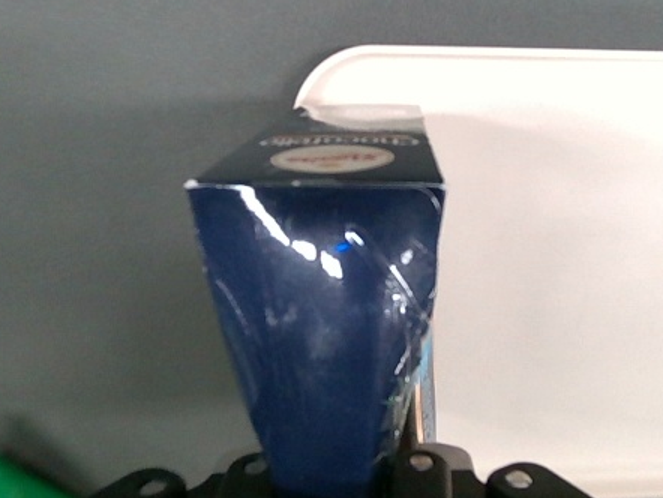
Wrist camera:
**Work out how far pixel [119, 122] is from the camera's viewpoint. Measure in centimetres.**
About 24.0 cm.

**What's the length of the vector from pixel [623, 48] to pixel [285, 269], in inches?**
About 7.8 in.

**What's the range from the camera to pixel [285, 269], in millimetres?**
About 91 mm.

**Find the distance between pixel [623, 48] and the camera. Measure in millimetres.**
About 219 mm.

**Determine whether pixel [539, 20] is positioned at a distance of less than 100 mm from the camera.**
No.

